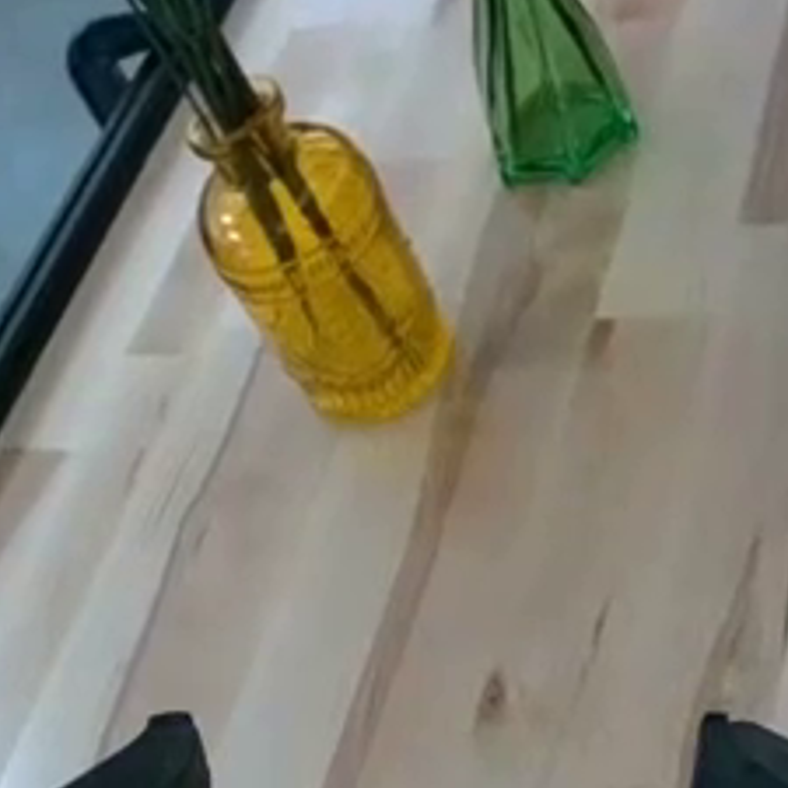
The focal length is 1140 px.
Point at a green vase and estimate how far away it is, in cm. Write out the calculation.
Location: (558, 103)
Edge pixels: (477, 63), (600, 38)
Span in pixels = √((600 - 477)² + (63 - 38)²) = 126 px
True span ≈ 4.8 cm
Distance = focal length · true span / span in pixels = 1140 · 4.8 / 126 = 43.4 cm
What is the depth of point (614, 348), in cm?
41.0
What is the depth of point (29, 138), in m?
2.472
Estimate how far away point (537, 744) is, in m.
0.344
